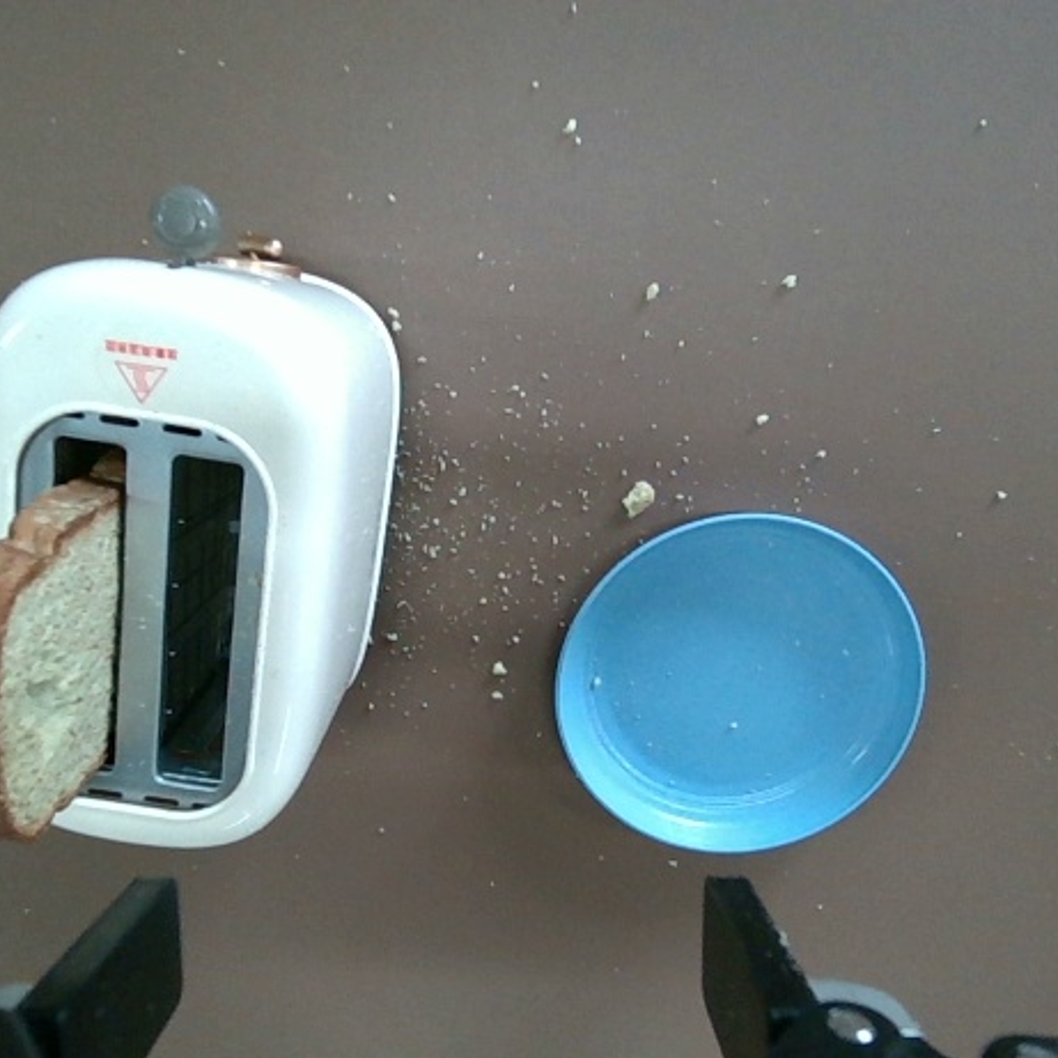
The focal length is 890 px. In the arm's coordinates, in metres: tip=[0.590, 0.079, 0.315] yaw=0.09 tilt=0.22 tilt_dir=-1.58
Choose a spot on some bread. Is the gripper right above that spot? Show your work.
Bread: pixel (26, 666)
Going straight down, the gripper lands at: (493, 495)
Offset right in the image ~ -0.134 m
Offset up in the image ~ 0.001 m
Image right, in the arm's axes = (cos(yaw), sin(yaw)) = (cos(0.09), sin(0.09)) = (0.996, 0.090)
Image up, in the arm's axes = (-sin(yaw), cos(yaw)) = (-0.090, 0.996)
Move = offset right * image right + offset up * image up = -0.134 * (0.996, 0.090) + 0.001 * (-0.090, 0.996) = (-0.134, -0.011) m
New position = tip + move = (0.590, 0.079) + (-0.134, -0.011) = (0.456, 0.068) m
Distance to move = sqrt((-0.134)**2 + (-0.011)**2) = 0.134 m
Lined up (within 0.02 m)? 0.134 >= 0.02, so no
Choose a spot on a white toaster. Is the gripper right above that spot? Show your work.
White toaster: pixel (235, 372)
Going straight down, the gripper lands at: (493, 495)
Offset right in the image ~ -0.079 m
Offset up in the image ~ 0.080 m
Image right, in the arm's axes = (cos(yaw), sin(yaw)) = (cos(0.09), sin(0.09)) = (0.996, 0.090)
Image up, in the arm's axes = (-sin(yaw), cos(yaw)) = (-0.090, 0.996)
Move = offset right * image right + offset up * image up = -0.079 * (0.996, 0.090) + 0.080 * (-0.090, 0.996) = (-0.086, 0.073) m
New position = tip + move = (0.590, 0.079) + (-0.086, 0.073) = (0.504, 0.152) m
Distance to move = sqrt((-0.086)**2 + 0.073**2) = 0.113 m
Lined up (within 0.02 m)? 0.113 >= 0.02, so no
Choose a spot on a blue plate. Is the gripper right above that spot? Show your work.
Blue plate: pixel (740, 682)
Going straight down, the gripper lands at: (493, 495)
Offset right in the image ~ 0.134 m
Offset up in the image ~ -0.108 m
Image right, in the arm's axes = (cos(yaw), sin(yaw)) = (cos(0.09), sin(0.09)) = (0.996, 0.090)
Image up, in the arm's axes = (-sin(yaw), cos(yaw)) = (-0.090, 0.996)
Move = offset right * image right + offset up * image up = 0.134 * (0.996, 0.090) + (-0.108) * (-0.090, 0.996) = (0.143, -0.096) m
New position = tip + move = (0.590, 0.079) + (0.143, -0.096) = (0.733, -0.017) m
Distance to move = sqrt(0.143**2 + (-0.096)**2) = 0.172 m
Lined up (within 0.02 m)? 0.172 >= 0.02, so no
